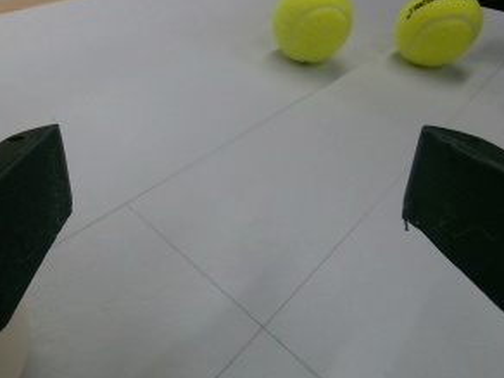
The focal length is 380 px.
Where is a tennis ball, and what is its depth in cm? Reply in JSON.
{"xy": [311, 14], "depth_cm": 29.1}
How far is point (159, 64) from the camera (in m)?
0.311
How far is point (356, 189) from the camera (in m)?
0.213
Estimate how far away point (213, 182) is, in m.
0.208
